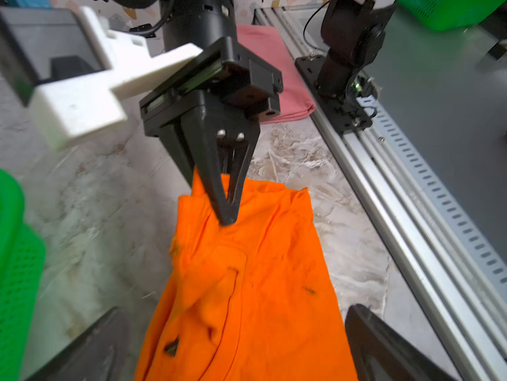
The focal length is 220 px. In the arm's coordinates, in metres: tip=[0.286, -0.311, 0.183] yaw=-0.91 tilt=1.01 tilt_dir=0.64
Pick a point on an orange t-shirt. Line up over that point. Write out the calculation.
Orange t-shirt: pixel (255, 322)
Spot straight below the gripper: (234, 324)
Gap right in the image: about 0.022 m
Gap up in the image: about 0.001 m
Image right, in the arm's axes = (cos(yaw), sin(yaw)) = (cos(-0.91), sin(-0.91)) = (0.614, -0.790)
Image up, in the arm's axes = (-sin(yaw), cos(yaw)) = (0.790, 0.614)
Move = gap right * image right + gap up * image up = 0.022 * (0.614, -0.790) + 0.001 * (0.790, 0.614) = (0.014, -0.017) m
Goal = tip + move = (0.286, -0.311) + (0.014, -0.017) = (0.300, -0.328) m
Length of the move = sqrt(0.014^2 + (-0.017)^2) = 0.022 m
Lined up already (within 0.02 m)? 0.022 >= 0.02, so no
